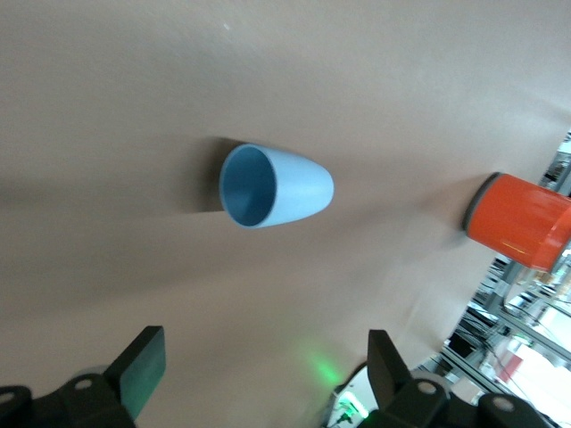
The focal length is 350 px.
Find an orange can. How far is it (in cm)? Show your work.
Location: (520, 218)
Edges: (505, 255), (536, 185)
Size in pixels = sqrt((536 - 505)**2 + (255 - 185)**2) = 77 px
Actual size ~ 16.9 cm
Depth = focal length * actual size / size in pixels = 350 * 16.9 / 77 = 76.8 cm
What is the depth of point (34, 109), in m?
0.226
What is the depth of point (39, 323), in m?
0.296
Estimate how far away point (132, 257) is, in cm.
32.4
